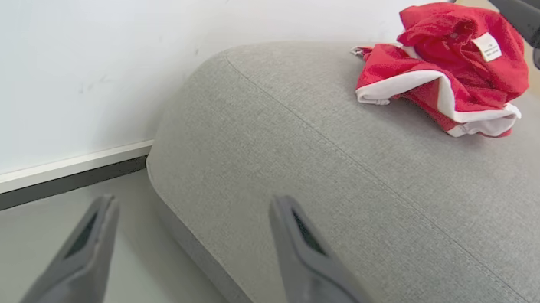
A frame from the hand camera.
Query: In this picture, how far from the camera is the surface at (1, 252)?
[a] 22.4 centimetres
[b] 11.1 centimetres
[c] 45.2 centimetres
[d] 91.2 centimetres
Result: [c]
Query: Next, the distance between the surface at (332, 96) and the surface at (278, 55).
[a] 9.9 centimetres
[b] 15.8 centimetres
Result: [a]
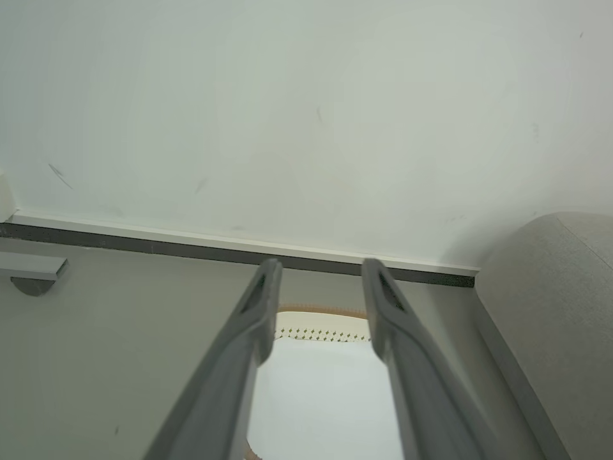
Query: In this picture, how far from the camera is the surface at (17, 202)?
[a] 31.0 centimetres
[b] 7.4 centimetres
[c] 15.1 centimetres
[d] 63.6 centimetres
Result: [d]
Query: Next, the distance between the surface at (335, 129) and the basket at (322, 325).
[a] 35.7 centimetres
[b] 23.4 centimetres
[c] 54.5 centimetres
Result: [a]
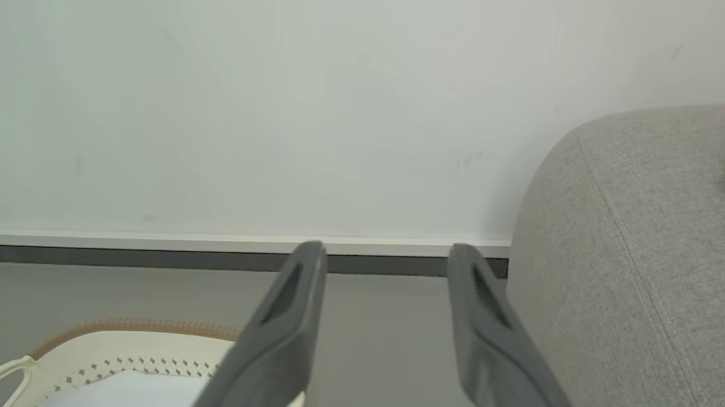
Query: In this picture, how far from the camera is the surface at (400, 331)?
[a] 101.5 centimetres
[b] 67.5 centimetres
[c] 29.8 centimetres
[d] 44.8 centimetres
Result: [b]
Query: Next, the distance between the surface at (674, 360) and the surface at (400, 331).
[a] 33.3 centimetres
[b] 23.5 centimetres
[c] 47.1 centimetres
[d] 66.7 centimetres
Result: [c]
